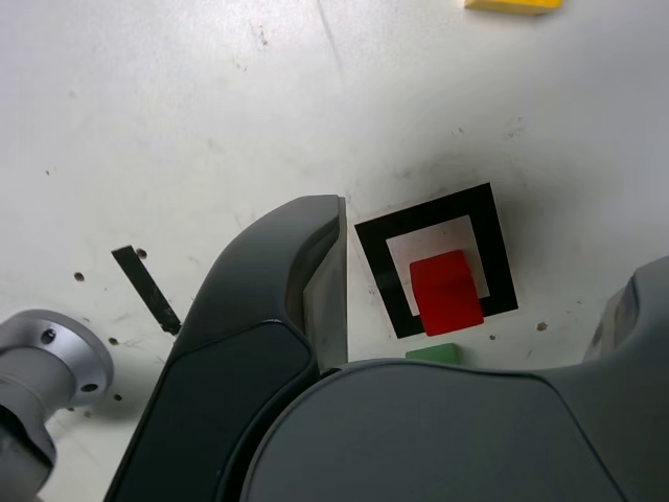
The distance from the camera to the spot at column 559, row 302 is 30.0 cm.
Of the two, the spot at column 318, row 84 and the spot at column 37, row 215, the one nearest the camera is the spot at column 318, row 84.
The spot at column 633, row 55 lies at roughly 22.9 cm from the camera.
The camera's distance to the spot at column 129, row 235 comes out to 31.6 cm.
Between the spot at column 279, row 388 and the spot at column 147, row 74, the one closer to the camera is the spot at column 279, row 388.
